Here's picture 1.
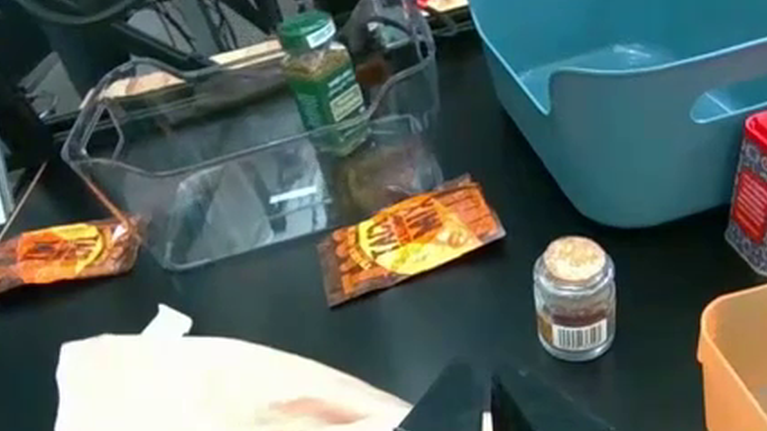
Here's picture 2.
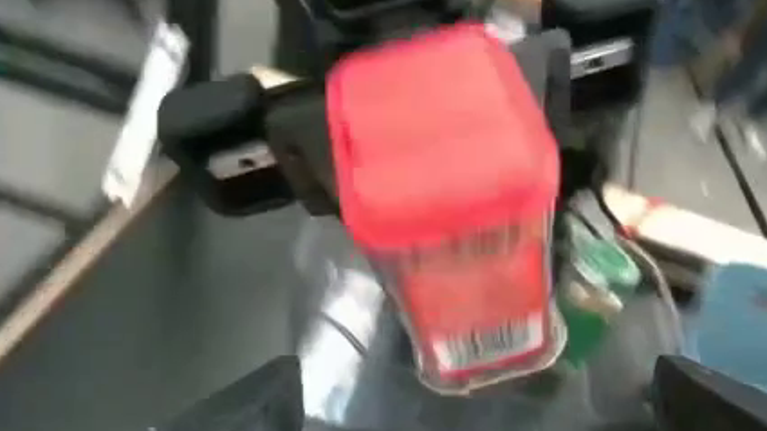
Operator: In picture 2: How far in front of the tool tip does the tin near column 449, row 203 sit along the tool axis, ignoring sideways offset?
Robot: Approx. 1.0 inches.
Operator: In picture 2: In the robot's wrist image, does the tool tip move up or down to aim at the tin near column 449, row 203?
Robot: In the picture, up.
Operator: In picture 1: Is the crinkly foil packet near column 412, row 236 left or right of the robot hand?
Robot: Looks like left.
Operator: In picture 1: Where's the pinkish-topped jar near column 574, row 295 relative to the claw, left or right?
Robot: Should be right.
